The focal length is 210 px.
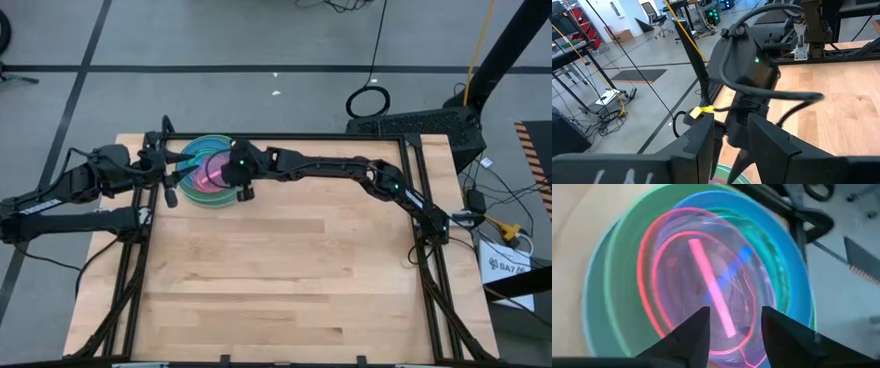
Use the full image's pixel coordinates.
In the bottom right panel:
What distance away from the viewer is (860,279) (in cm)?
233.9

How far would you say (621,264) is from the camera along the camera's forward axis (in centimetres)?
16.1

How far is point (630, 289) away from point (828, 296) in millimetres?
2046

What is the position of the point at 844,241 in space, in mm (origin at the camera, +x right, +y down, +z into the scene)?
(1462, -397, 2413)

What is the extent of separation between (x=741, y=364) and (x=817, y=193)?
8.940 feet

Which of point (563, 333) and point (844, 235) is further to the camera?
point (844, 235)

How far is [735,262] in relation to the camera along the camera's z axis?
0.706ft

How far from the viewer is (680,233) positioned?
7.26 inches

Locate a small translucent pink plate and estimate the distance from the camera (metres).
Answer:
(681, 258), 0.182 metres

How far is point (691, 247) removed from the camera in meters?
0.19

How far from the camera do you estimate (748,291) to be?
0.21 meters

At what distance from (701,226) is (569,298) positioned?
0.419 ft

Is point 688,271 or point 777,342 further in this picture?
point 688,271

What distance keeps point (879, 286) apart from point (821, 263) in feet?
3.65

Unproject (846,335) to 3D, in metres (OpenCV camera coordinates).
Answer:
(1.151, 0.530, 1.846)

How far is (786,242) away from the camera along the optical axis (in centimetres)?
25.8

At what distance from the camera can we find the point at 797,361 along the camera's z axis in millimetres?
68

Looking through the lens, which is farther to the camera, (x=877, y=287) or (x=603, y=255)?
(x=877, y=287)
